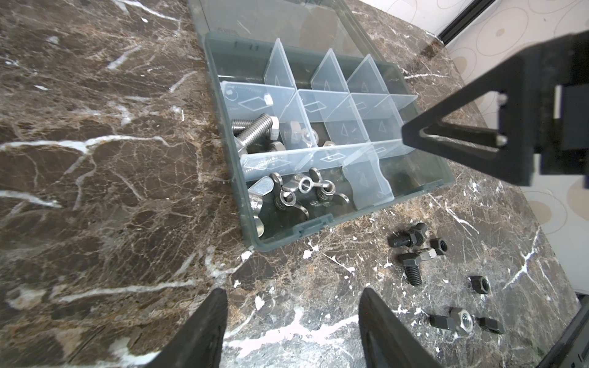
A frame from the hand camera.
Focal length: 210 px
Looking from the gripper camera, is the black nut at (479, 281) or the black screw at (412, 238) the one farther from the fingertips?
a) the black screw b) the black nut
b)
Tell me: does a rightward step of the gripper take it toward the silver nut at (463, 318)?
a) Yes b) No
a)
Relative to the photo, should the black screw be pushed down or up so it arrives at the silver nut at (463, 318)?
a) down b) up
a)
